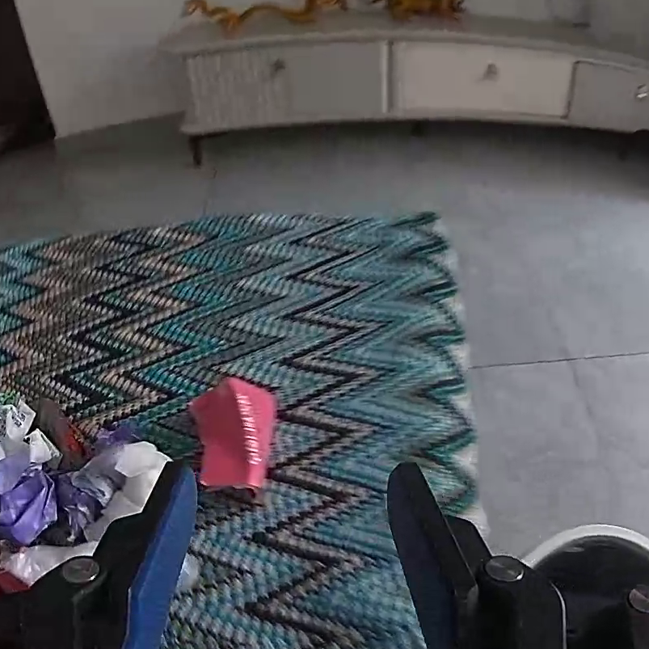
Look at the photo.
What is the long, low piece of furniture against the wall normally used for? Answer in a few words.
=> Storing things
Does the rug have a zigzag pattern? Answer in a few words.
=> Yes, it does.
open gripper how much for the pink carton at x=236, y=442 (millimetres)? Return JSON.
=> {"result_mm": 46}
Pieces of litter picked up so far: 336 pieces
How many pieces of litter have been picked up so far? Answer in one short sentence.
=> So far, 336 pieces of litter have been picked up.
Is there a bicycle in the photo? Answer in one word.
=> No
